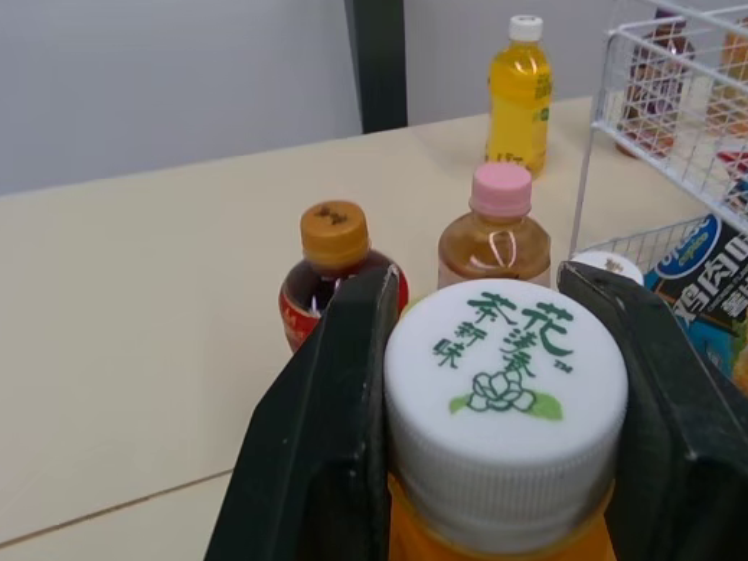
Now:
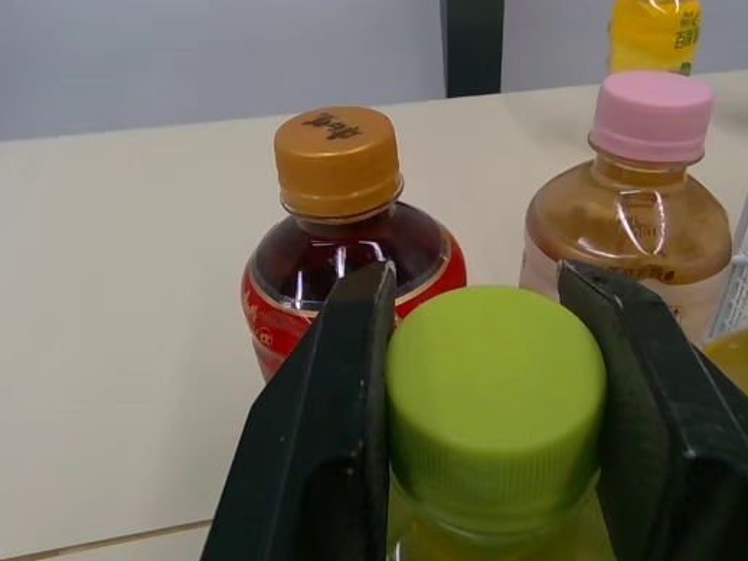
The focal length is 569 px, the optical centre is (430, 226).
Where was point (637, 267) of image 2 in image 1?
[500, 273]
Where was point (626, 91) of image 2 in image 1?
[487, 180]
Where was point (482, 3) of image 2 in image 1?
[385, 48]
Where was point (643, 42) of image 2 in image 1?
[513, 96]
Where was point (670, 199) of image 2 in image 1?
[516, 234]
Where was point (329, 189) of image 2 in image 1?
[334, 251]
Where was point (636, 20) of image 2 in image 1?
[506, 80]
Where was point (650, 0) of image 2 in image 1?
[516, 64]
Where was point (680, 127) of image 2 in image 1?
[516, 198]
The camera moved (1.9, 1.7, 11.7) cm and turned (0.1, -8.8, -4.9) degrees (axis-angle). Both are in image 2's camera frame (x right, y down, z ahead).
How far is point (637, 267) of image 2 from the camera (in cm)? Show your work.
Match in image 1: (500, 273)
Lens distortion: small
Without the rotation = (500, 273) rotated by (-0.1, 8.8, 4.9) degrees = (587, 285)
Parallax in x = 587 - 637 = -50 px
Pixels from centre = 587 - 430 = 157 px
Depth = (focal length * move right - pixels from centre * move ahead) / parallax = (569 * 1.9 - 157 * 11.7) / (-50) = (1081.1 - 1836.9) / (-50) = -755.8 / (-50) = 15.1 cm
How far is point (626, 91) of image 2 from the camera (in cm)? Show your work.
Match in image 1: (487, 180)
Lens distortion: small
Without the rotation = (487, 180) rotated by (-0.1, 8.8, 4.9) degrees = (581, 189)
Parallax in y = 189 - 91 = 98 px
Pixels from centre = 189 - 226 = -37 px
Depth = (focal length * move down - pixels from centre * move ahead) / parallax = (569 * 1.7 - (-37) * 11.7) / 98 = (967.3 - (-432.9)) / 98 = 1400.2 / 98 = 14.3 cm
